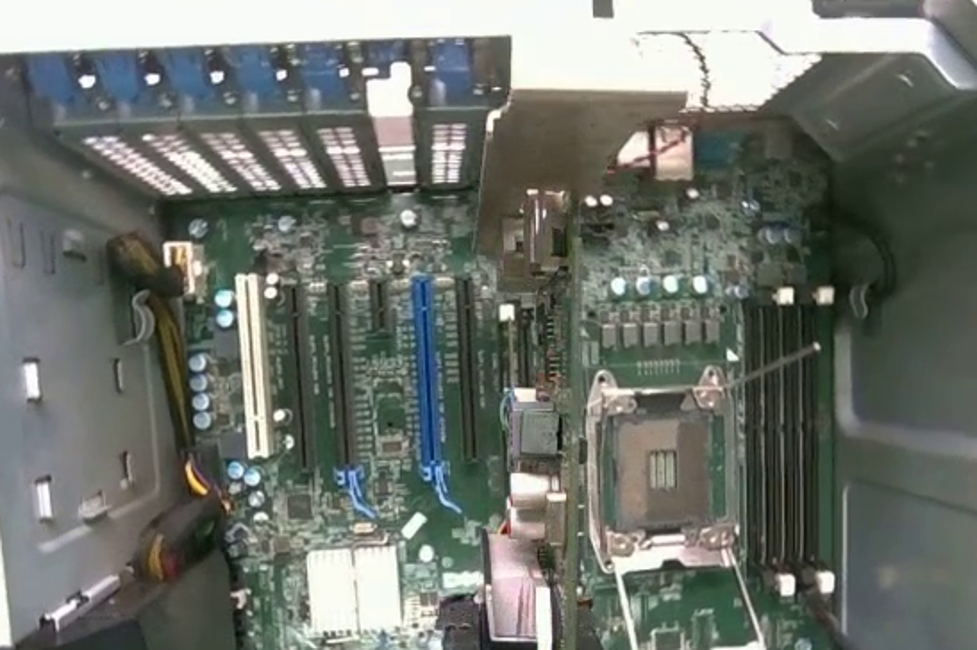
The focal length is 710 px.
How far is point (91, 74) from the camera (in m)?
0.219
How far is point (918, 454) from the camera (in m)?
0.302
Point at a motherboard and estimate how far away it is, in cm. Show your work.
Position in the image: (374, 381)
Edges: (193, 416), (828, 412)
Span in the image = √((828 - 193)² + (416 - 412)²) = 635 px
Real span ≈ 31.6 cm
Distance = focal length × real span / span in the image = 710 × 31.6 / 635 = 35.3 cm
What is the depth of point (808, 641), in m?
0.367
